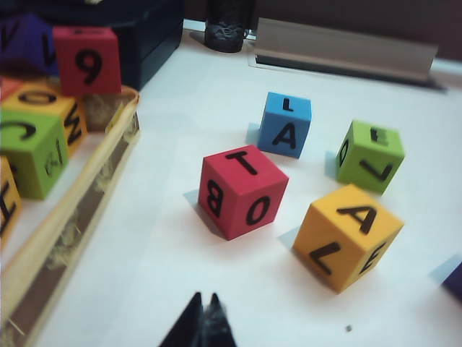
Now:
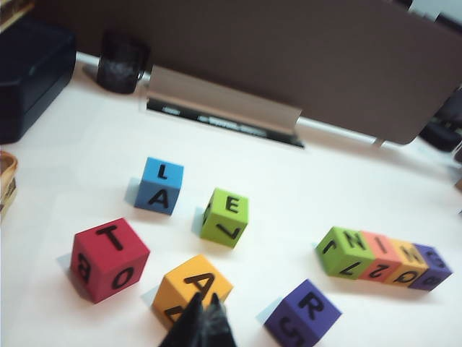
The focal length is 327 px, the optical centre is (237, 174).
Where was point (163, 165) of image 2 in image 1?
[287, 99]
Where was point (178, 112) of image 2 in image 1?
[290, 65]
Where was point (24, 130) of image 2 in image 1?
[142, 82]
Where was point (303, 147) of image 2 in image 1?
[444, 91]
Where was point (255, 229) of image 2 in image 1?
[404, 175]
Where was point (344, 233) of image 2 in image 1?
out of view
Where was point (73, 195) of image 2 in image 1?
[193, 138]
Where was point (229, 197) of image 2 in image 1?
[373, 129]
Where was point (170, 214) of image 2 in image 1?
[297, 157]
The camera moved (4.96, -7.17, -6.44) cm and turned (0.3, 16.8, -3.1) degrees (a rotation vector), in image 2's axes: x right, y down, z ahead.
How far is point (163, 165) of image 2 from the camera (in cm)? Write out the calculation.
Same point in image 1: (287, 99)
Lens distortion: small
Corrected for the turn = (287, 99) rotated by (-0.3, -16.8, 3.1) degrees = (194, 101)
Parallax in y = 101 - 165 = -64 px
Pixels from centre = 101 - 174 = -73 px
Depth = (focal length · move down - pixels from centre · move ahead) / parallax = (327 · (-7.17) - (-73) · (-6.44)) / (-64) = (-2344.59 - 470.12) / (-64) = -2814.71 / (-64) = 44.0 cm
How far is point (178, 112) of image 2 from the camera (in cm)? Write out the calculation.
Same point in image 1: (290, 65)
Lens distortion: small
Corrected for the turn = (290, 65) rotated by (-0.3, -16.8, 3.1) degrees = (199, 68)
Parallax in y = 68 - 112 = -44 px
Pixels from centre = 68 - 174 = -106 px
Depth = (focal length · move down - pixels from centre · move ahead) / parallax = (327 · (-7.17) - (-106) · (-6.44)) / (-44) = (-2344.59 - 682.64) / (-44) = -3027.23 / (-44) = 68.8 cm
